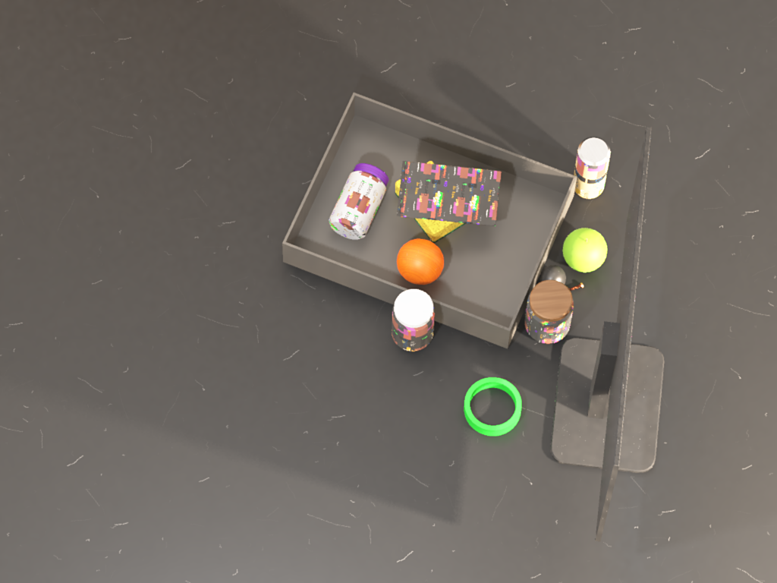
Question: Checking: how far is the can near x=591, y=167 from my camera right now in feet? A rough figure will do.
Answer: ~16 feet

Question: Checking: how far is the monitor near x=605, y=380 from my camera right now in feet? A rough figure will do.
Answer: ~15 feet

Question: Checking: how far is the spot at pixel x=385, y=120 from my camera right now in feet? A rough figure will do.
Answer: ~17 feet

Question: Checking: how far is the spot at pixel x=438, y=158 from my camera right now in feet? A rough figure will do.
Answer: ~17 feet

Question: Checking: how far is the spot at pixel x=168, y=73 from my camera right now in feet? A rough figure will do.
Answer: ~17 feet

